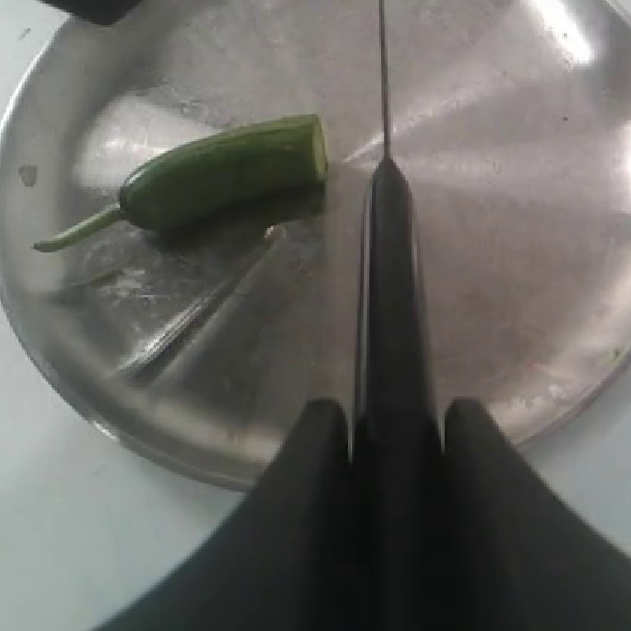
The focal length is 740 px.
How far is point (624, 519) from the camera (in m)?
0.236
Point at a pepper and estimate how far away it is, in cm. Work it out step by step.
Pixel: (224, 173)
Endpoints: (167, 150), (189, 224)
Span in pixels = √((189 − 167)² + (224 − 150)²) = 77 px
Actual span ≈ 3.1 cm
Depth = focal length × actual span / span in pixels = 740 × 3.1 / 77 = 29.8 cm
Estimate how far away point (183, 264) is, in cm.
28.5
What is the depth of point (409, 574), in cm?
9.8
